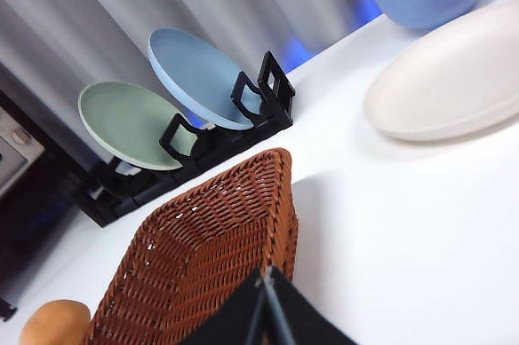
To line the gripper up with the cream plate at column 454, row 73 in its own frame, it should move 20 cm right and 4 cm up.
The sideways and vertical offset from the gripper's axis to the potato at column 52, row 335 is 20 cm left and 18 cm down.
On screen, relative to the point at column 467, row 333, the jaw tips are higher.
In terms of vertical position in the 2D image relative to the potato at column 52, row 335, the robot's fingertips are further up.
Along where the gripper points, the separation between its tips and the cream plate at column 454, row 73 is 33 cm.
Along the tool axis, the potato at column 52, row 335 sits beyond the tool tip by 20 cm.
